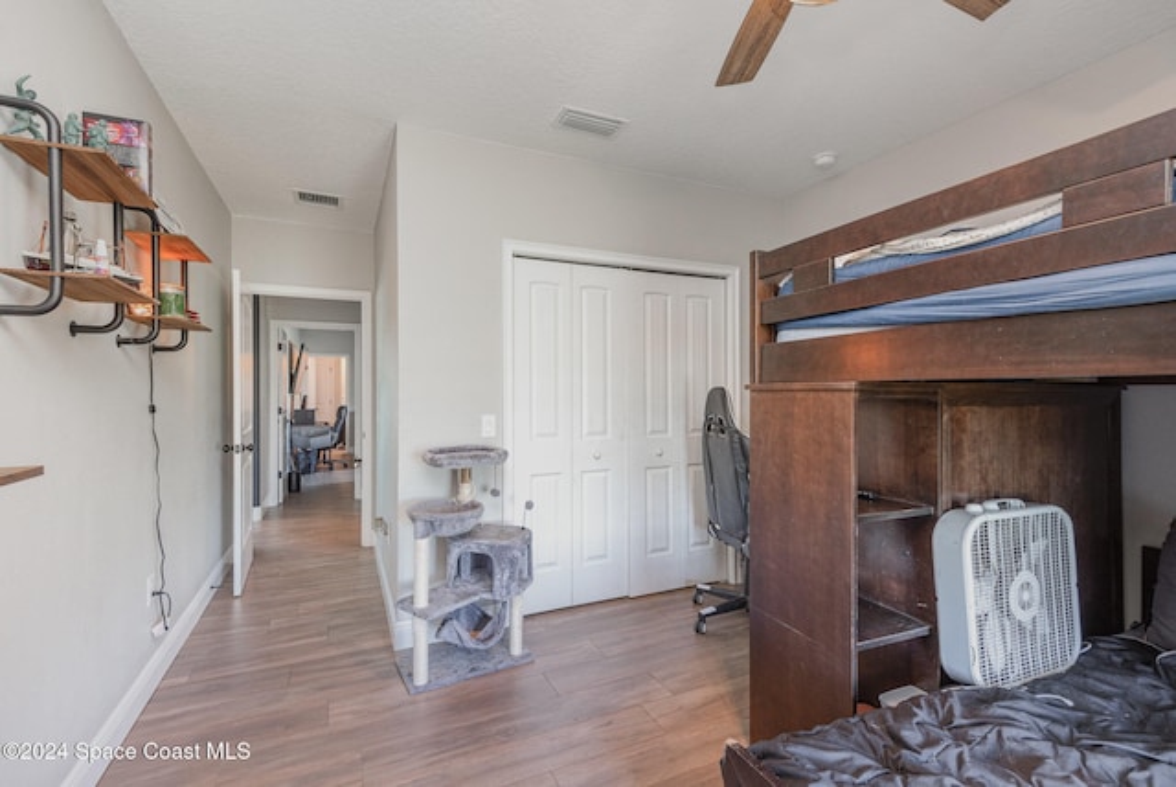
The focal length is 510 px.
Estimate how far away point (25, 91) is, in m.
1.305
